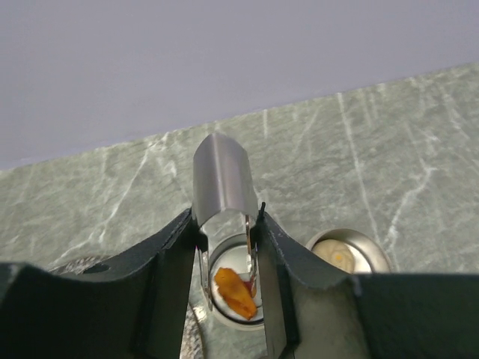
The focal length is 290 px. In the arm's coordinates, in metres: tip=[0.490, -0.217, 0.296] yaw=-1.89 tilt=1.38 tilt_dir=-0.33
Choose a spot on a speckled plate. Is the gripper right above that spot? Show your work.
Speckled plate: pixel (191, 344)
Where the gripper would land: (226, 216)
Gap right in the picture ~ -0.036 m
Gap up in the picture ~ -0.061 m
Picture right, in the arm's axes = (cos(yaw), sin(yaw)) = (cos(-1.89), sin(-1.89)) = (-0.314, -0.949)
Picture up, in the arm's axes = (-sin(yaw), cos(yaw)) = (0.949, -0.314)
Move = gap right * picture right + gap up * picture up = -0.036 * (-0.314, -0.949) + (-0.061) * (0.949, -0.314) = (-0.047, 0.053) m
New position = tip + move = (0.490, -0.217) + (-0.047, 0.053) = (0.443, -0.164) m
Length of the move = sqrt((-0.047)**2 + 0.053**2) = 0.071 m
Lined up (within 0.02 m)? 0.071 >= 0.02, so no
